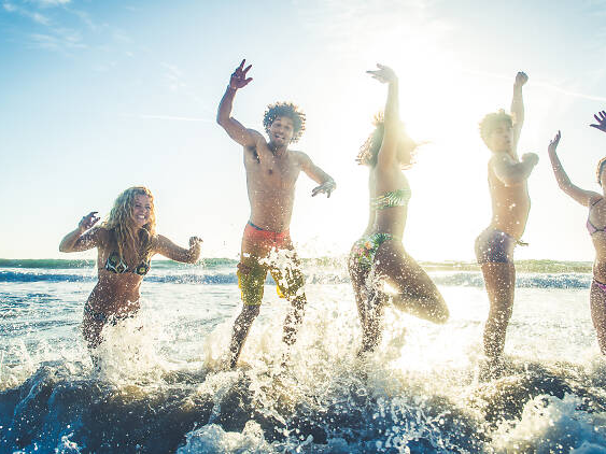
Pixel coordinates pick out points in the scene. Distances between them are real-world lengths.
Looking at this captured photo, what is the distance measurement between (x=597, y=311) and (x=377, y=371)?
231 centimetres

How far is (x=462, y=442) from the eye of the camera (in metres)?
2.54

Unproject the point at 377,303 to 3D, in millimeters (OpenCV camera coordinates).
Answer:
(640, 658, 3601)

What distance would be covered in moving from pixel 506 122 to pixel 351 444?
308 cm

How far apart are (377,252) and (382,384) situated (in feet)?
3.42

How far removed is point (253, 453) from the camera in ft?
8.16

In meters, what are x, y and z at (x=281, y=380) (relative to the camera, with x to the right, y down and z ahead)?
(-0.18, 1.33, 3.71)

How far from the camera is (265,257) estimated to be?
426cm

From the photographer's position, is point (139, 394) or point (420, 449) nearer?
point (420, 449)

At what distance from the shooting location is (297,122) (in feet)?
16.2

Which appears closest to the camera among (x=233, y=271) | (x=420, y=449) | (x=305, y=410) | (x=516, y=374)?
(x=420, y=449)

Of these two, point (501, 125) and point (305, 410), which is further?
point (501, 125)

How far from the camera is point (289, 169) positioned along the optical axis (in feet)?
14.4

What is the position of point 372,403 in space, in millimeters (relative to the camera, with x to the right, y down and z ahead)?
(514, 1291, 3072)

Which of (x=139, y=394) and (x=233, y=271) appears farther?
(x=233, y=271)

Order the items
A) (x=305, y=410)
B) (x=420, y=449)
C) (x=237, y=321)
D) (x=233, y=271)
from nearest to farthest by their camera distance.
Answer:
1. (x=420, y=449)
2. (x=305, y=410)
3. (x=237, y=321)
4. (x=233, y=271)

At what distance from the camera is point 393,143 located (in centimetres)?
349

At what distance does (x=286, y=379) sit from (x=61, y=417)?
1.67 metres

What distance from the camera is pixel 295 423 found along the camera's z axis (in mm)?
2889

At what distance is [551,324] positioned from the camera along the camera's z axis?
21.4 feet

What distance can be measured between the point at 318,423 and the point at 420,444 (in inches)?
27.2

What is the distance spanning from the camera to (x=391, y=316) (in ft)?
12.6

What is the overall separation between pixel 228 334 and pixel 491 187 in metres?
3.09
